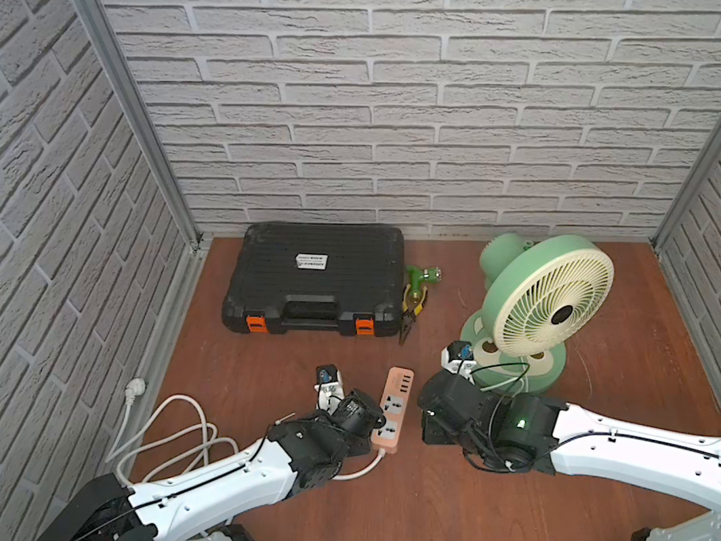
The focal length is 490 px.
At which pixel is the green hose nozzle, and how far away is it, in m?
(431, 276), 1.115 m
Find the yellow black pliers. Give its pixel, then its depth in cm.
(409, 314), 107.0 cm
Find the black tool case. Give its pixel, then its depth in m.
(300, 278), 1.055 m
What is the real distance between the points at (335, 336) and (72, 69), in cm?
65.5
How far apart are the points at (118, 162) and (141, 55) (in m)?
0.202
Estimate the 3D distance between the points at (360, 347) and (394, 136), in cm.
45.4
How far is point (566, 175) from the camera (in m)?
1.129
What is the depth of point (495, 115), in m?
1.012
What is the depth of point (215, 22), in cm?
86.3
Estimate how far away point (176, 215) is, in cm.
117.4
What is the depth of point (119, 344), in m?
0.962
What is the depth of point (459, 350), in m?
0.713
